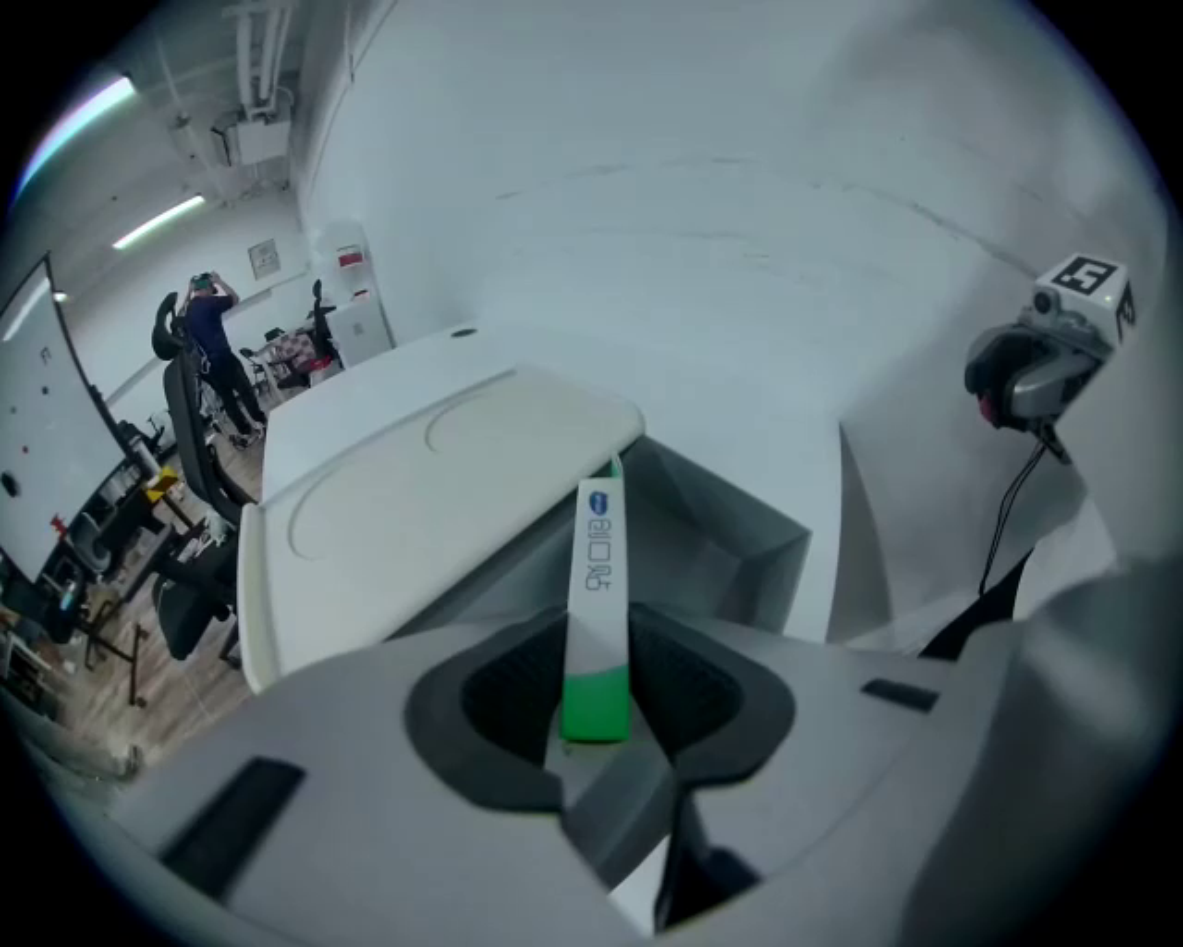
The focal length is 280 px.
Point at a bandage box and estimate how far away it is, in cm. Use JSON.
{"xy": [597, 609], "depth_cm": 9.6}
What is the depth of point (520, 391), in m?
0.21
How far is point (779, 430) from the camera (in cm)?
30.6
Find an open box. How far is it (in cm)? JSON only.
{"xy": [723, 542], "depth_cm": 18.0}
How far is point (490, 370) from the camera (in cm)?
43.3
